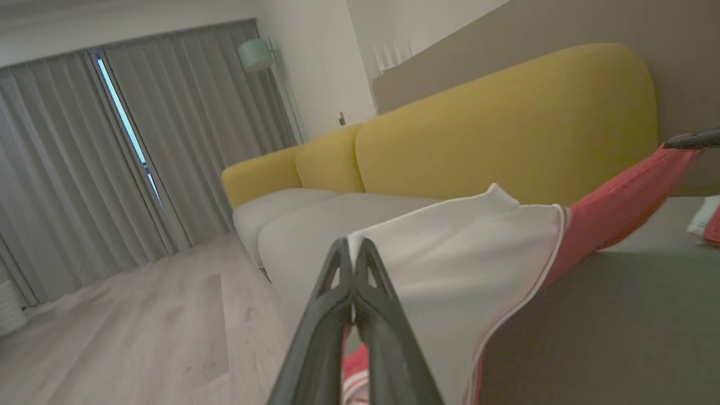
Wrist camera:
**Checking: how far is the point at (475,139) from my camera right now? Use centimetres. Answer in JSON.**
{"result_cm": 89.0}

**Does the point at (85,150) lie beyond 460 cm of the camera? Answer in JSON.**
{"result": false}

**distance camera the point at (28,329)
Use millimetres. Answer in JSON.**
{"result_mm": 1972}

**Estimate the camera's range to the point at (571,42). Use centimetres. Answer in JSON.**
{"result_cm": 86.5}

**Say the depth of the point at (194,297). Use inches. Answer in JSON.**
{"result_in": 68.5}

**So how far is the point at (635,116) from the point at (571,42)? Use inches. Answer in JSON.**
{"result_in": 11.8}

